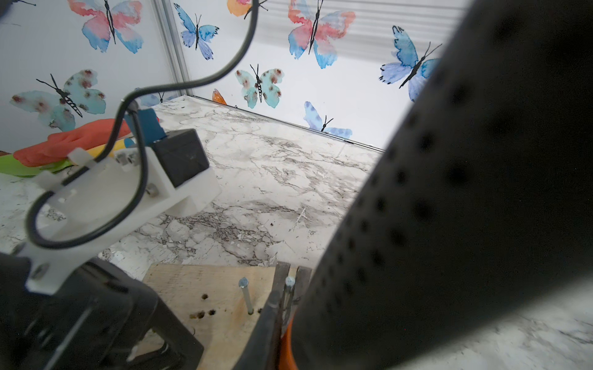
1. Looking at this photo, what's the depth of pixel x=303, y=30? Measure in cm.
44.5 cm
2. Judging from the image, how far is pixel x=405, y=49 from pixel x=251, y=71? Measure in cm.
36.0 cm
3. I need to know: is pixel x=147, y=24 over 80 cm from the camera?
No
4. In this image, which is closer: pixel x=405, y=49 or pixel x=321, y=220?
Pixel x=321, y=220
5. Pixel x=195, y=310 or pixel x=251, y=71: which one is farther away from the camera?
Pixel x=251, y=71
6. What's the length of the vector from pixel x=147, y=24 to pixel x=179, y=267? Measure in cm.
61.3 cm
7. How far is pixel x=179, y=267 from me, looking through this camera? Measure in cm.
23.3 cm
